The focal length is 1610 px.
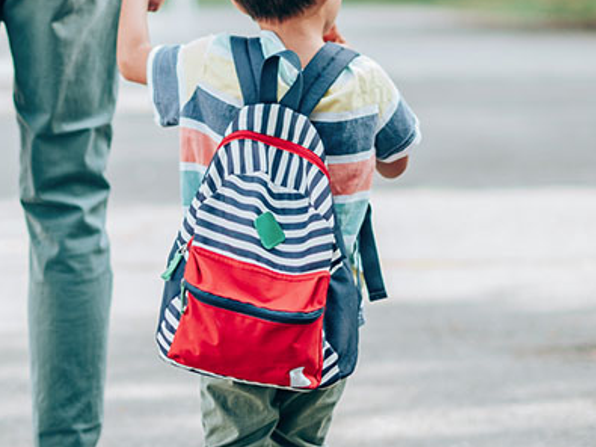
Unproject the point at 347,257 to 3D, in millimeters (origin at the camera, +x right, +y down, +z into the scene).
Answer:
(80, 55, 2624)

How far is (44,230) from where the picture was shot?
2.89 m

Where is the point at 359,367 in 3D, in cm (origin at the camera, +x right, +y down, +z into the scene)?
(18, 43, 482)

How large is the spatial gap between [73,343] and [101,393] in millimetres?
117

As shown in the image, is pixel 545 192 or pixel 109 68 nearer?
pixel 109 68

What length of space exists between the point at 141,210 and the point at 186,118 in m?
5.19

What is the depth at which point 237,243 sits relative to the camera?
2530 millimetres

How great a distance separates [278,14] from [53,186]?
56cm

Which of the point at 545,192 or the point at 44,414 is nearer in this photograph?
the point at 44,414

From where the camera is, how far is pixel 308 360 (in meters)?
2.52

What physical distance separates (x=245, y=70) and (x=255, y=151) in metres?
0.14

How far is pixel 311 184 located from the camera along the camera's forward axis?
253cm

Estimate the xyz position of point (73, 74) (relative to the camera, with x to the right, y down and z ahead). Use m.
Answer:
(-0.39, -0.26, 2.82)

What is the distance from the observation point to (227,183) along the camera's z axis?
8.35 ft

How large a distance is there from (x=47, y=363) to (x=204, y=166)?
53 centimetres

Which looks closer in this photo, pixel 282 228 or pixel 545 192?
pixel 282 228

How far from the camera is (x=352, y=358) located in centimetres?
262

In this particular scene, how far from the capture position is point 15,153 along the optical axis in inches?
387

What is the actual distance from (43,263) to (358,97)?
0.69m

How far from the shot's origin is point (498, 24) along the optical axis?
29.0 m

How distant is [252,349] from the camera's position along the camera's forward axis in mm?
2504
